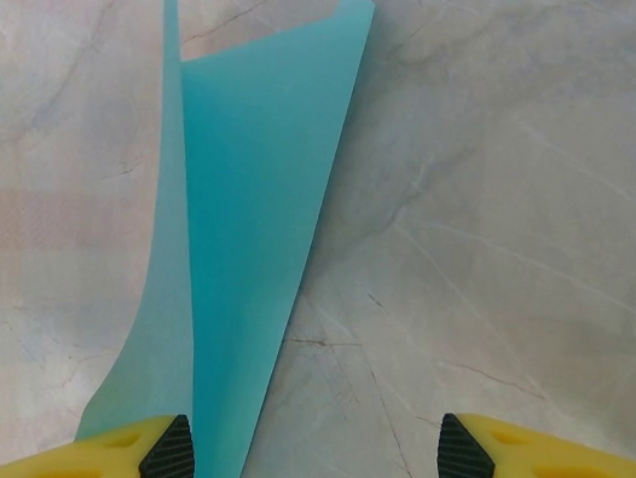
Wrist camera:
### what is distance of the spot at (x=64, y=350) to the camera
(in millimeters)
251 millimetres from the camera.

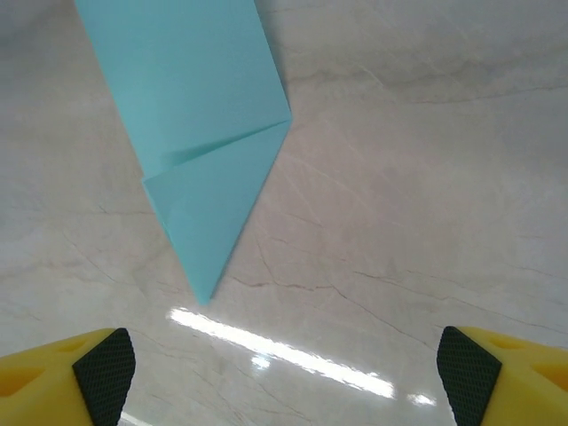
### what is distance of the spot at (x=501, y=339) to the camera
(in millimeters)
79 millimetres from the camera.

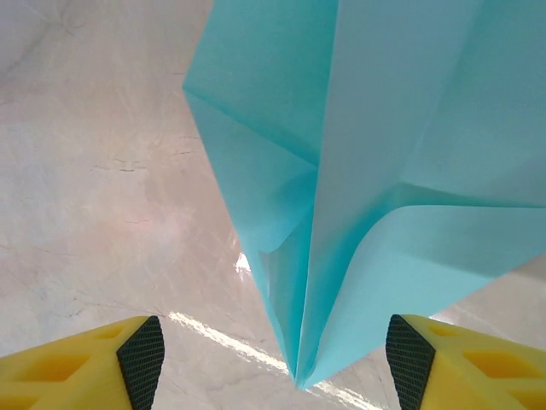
### what is distance of the spot at (x=326, y=90) to the camera
(in millimeters)
110 millimetres from the camera.

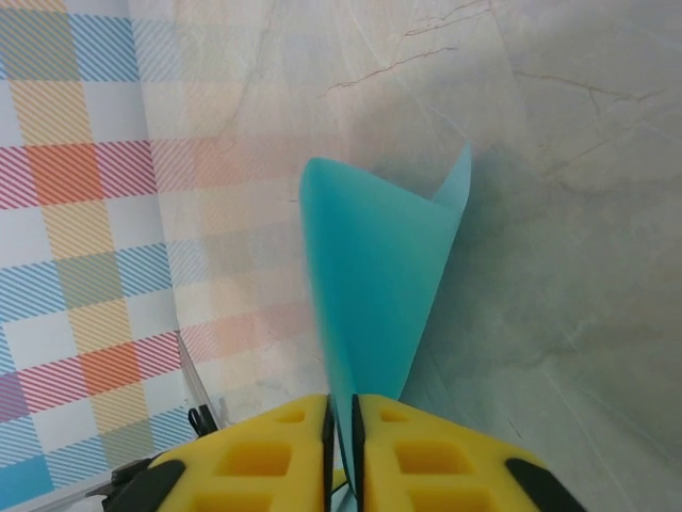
### what is distance of the spot at (x=589, y=481) to the camera
(in millimeters)
92 millimetres from the camera.

